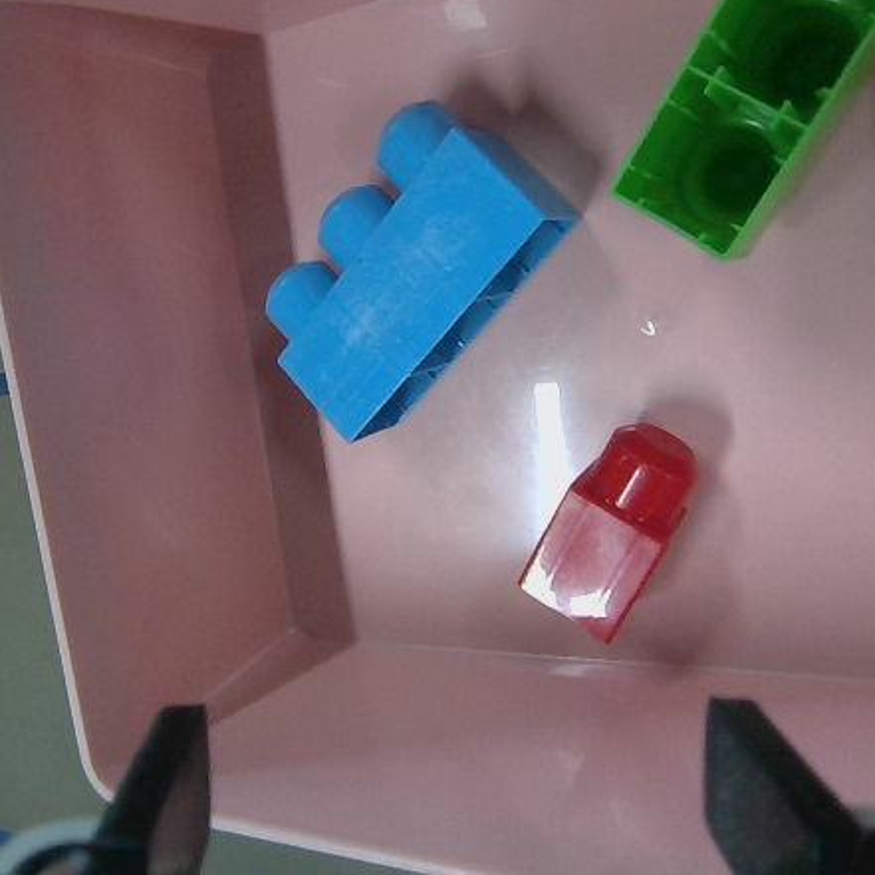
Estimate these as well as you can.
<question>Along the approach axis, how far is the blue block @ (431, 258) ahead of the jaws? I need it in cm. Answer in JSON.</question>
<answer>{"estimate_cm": 12}</answer>
